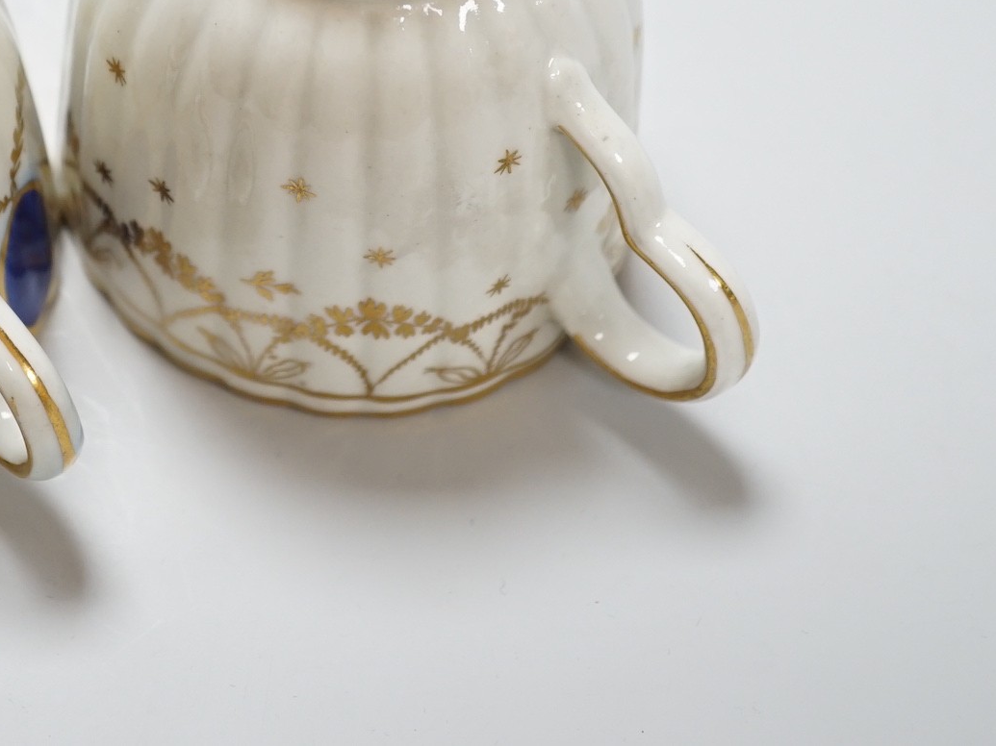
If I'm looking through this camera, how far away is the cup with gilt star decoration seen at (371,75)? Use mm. 351mm.
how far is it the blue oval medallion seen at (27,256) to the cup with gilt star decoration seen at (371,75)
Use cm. 6.3cm.
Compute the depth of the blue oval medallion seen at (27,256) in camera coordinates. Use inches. 15.5in.
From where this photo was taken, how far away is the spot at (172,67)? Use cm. 36.0cm.
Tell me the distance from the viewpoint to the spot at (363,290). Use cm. 37.2cm.
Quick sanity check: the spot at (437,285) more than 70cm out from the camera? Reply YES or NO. NO.
